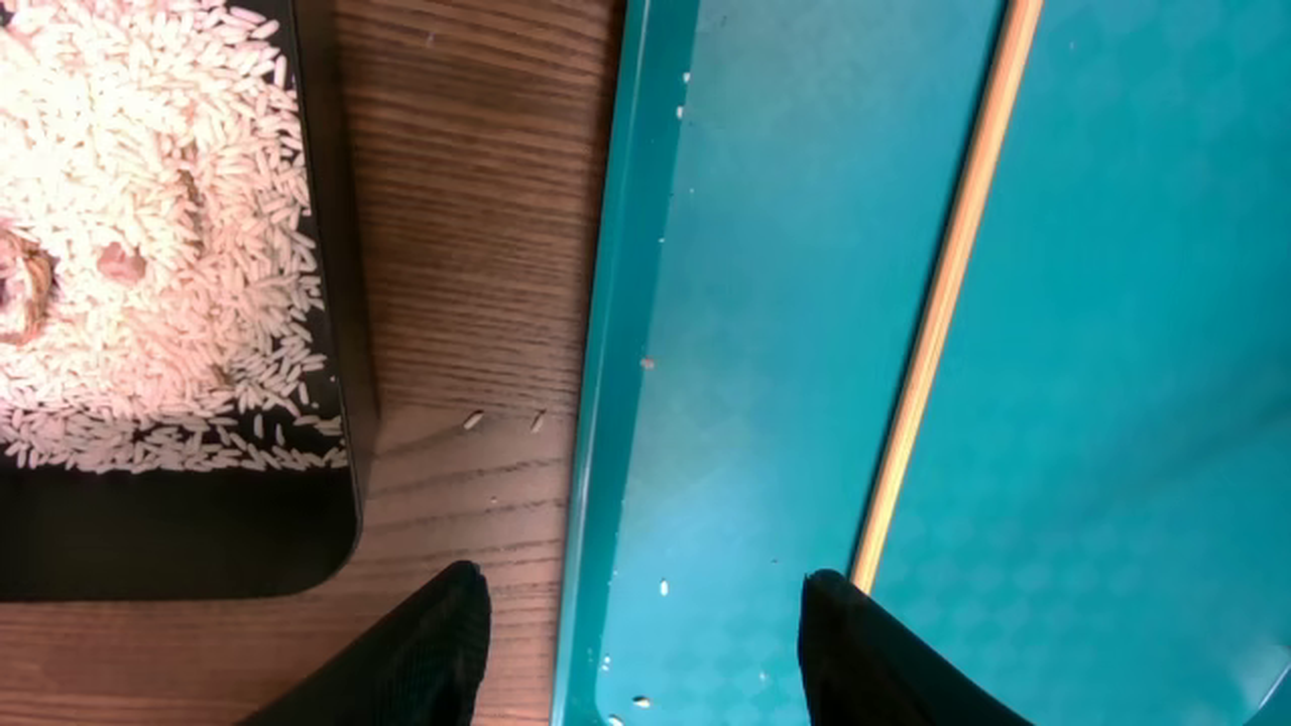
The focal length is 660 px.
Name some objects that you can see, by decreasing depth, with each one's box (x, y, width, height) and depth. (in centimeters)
- blue tray: [553, 0, 738, 726]; 21.7 cm
- black tray: [0, 0, 377, 601]; 16.5 cm
- wooden stick: [851, 0, 192, 593]; 15.5 cm

